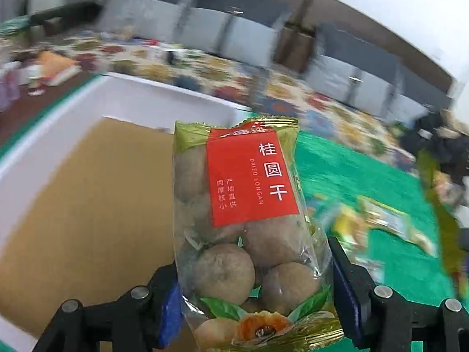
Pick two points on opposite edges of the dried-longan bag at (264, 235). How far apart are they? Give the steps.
Actual size ≈ 5.7 cm
Edge pixels: (174, 250), (315, 227)
Apparent size = √((315 - 174)² + (250 - 227)²) = 143 px
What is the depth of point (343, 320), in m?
0.077
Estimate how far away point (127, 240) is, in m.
0.311
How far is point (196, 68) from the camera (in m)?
1.025
